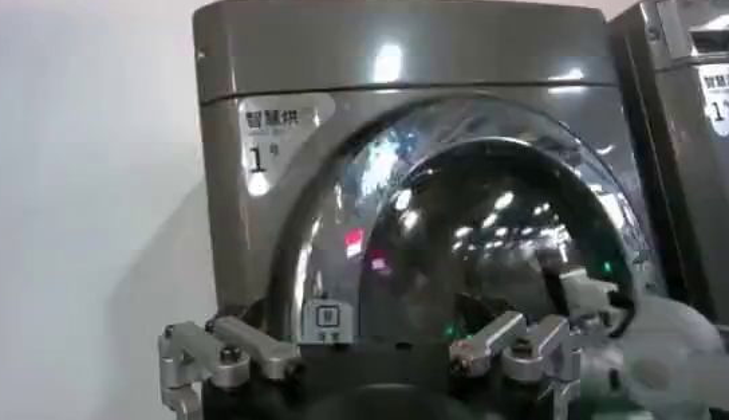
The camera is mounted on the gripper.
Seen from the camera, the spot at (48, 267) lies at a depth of 1017 millimetres.
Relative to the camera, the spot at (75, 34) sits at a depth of 1116 millimetres.
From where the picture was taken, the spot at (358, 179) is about 544 millimetres away.
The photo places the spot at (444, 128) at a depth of 587 millimetres.
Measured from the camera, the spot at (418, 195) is 609 millimetres away.
